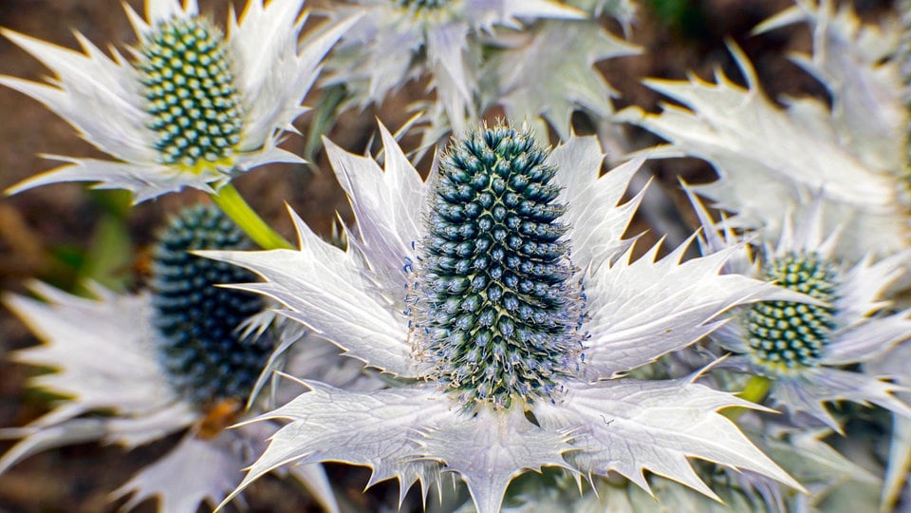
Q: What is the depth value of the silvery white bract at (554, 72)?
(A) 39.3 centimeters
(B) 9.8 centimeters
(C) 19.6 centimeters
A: (C) 19.6 centimeters
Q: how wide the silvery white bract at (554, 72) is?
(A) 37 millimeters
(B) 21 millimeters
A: (B) 21 millimeters
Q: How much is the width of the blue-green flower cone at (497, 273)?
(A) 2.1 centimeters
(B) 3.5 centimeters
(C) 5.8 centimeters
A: (A) 2.1 centimeters
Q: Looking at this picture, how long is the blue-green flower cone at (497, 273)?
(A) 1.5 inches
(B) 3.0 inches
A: (A) 1.5 inches
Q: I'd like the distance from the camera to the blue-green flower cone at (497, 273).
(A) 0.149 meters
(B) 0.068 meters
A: (A) 0.149 meters
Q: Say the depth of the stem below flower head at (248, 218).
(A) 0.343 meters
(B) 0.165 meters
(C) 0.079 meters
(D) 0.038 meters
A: (B) 0.165 meters
